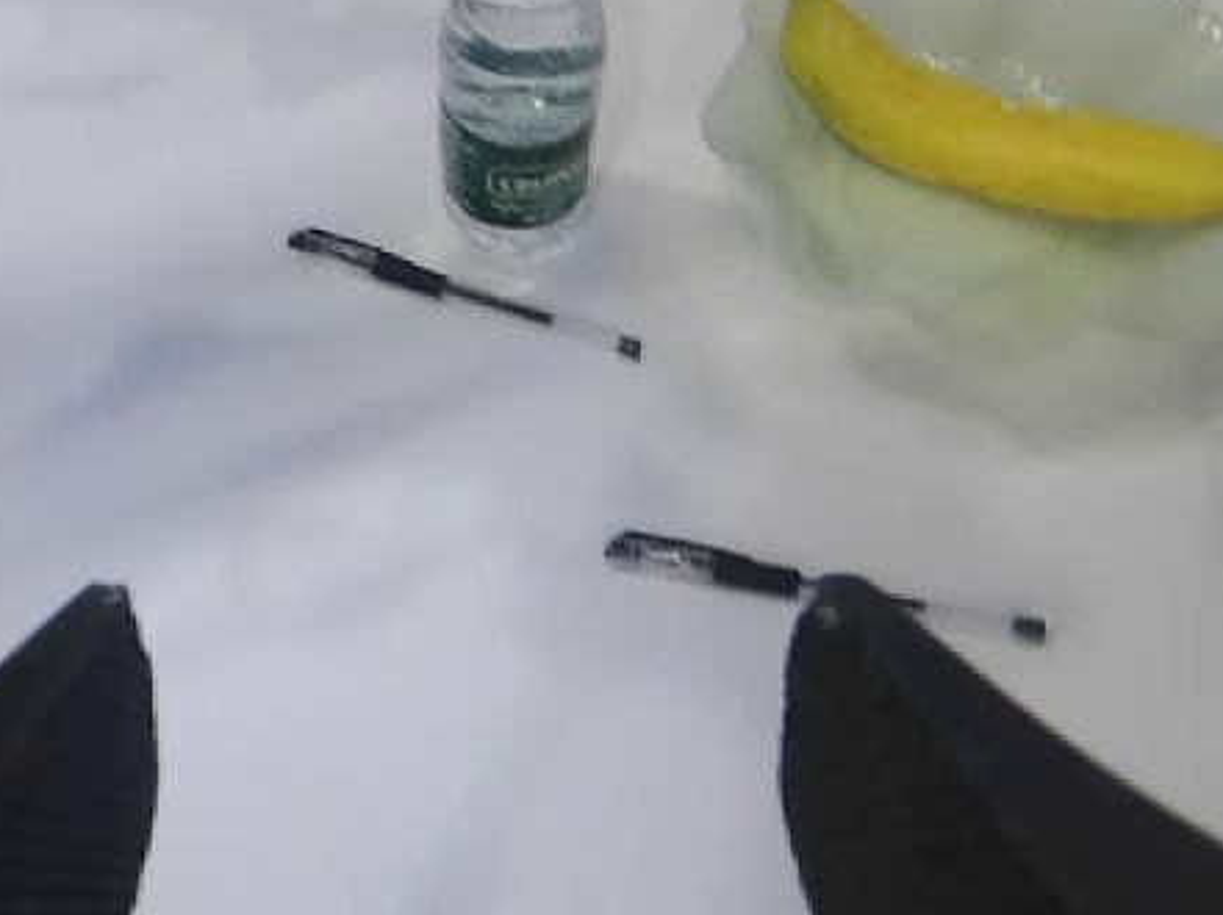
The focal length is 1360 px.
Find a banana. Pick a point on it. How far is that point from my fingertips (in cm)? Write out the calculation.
Where the fingertips would meet: pixel (460, 616), depth ~ 12.1 cm
Banana: pixel (927, 123), depth ~ 55.1 cm
Forward = object depth - fingertip depth = 55.1 - 12.1 = 43.0 cm
Right of the fingertips ~ 18.4 cm
Down from the fingertips ~ -10.9 cm
Straight-line distance = sqrt(forward**2 + right**2 + down**2) = sqrt(43.0**2 + 18.4**2 + (-10.9)**2) = 48.0 cm
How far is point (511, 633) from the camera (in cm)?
48.2
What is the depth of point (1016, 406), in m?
0.52
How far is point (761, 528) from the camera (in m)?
0.50
